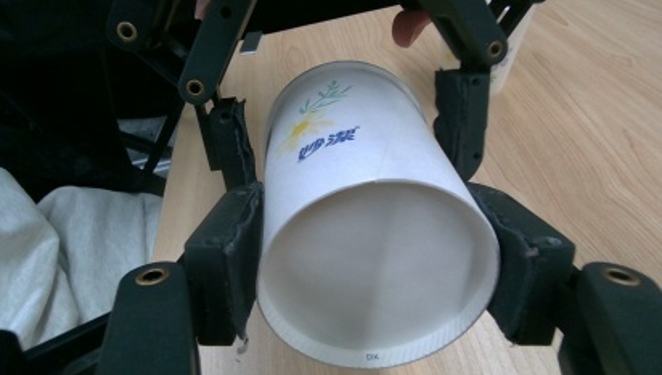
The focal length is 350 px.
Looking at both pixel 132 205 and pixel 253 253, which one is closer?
pixel 253 253

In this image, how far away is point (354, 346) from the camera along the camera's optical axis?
0.271 ft

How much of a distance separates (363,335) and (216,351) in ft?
0.474

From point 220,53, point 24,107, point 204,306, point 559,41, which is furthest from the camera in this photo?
point 559,41

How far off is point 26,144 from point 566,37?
0.487m

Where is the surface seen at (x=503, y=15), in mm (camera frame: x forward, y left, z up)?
(118, -59, 58)

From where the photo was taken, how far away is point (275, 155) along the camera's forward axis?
0.092 m

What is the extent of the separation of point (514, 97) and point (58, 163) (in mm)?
389

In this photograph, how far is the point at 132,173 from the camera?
33.9 centimetres

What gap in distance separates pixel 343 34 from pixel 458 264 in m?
0.381

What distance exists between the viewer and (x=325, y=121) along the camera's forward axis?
8.5 cm

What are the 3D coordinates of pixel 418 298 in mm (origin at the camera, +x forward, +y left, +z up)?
(79, -20, -25)

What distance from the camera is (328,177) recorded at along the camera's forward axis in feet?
0.228

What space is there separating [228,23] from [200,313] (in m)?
0.078

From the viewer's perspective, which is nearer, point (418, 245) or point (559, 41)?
point (418, 245)

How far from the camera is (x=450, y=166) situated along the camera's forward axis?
8.0 cm

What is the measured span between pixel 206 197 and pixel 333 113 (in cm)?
21.0

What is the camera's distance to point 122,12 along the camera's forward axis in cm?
10.0

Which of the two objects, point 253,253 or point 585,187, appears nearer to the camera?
point 253,253

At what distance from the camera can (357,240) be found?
72 mm

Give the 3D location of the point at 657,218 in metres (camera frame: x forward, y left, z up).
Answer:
(0.205, -0.195, -0.018)

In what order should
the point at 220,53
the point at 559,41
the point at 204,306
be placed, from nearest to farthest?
the point at 204,306
the point at 220,53
the point at 559,41

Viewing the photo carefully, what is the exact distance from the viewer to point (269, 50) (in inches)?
15.94
